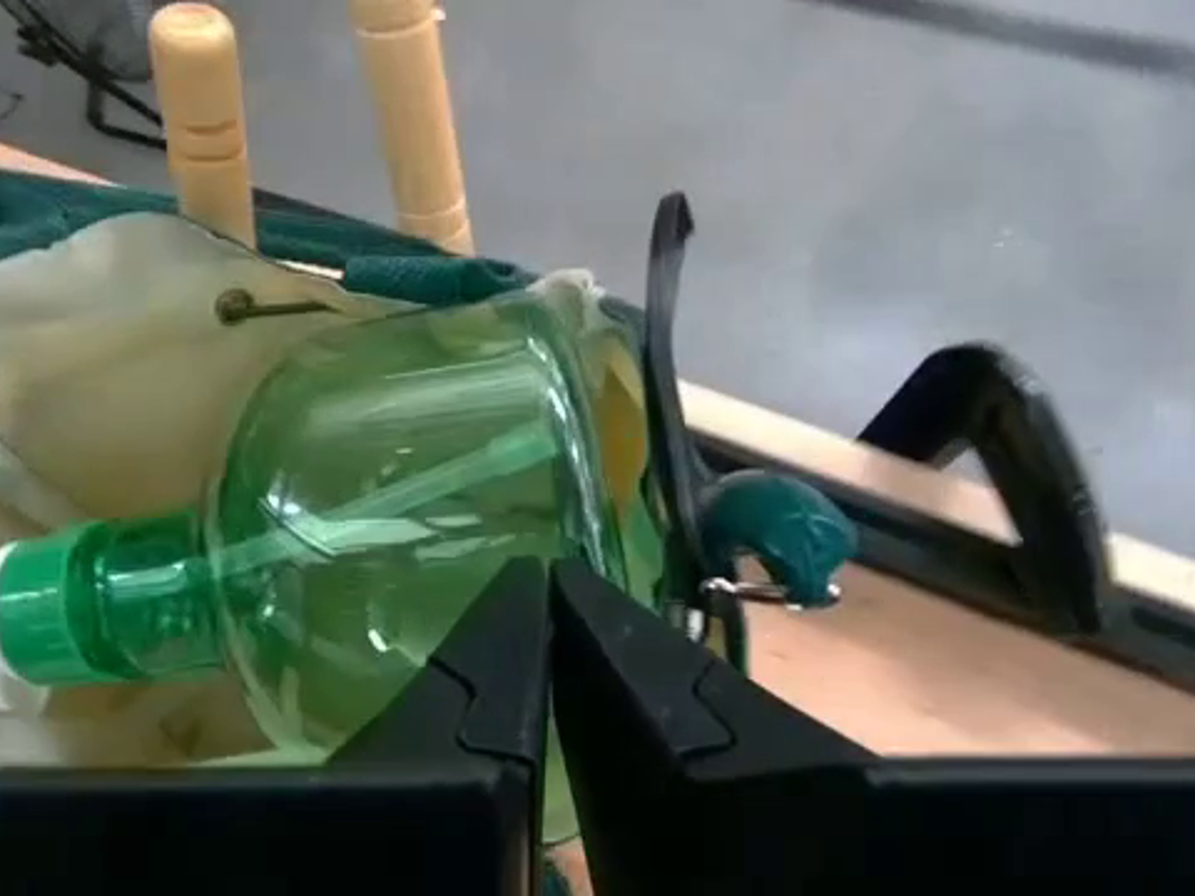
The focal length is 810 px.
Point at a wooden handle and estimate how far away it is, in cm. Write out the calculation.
Position in the image: (220, 153)
Edges: (164, 129), (241, 121)
Apparent span = sqrt((241 - 164)^2 + (129 - 121)^2) = 77 px
True span ≈ 1.6 cm
Depth = focal length * true span / apparent span = 810 * 1.6 / 77 = 16.8 cm
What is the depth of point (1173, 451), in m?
1.094
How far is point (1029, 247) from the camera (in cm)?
124.0
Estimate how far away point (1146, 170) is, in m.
1.273
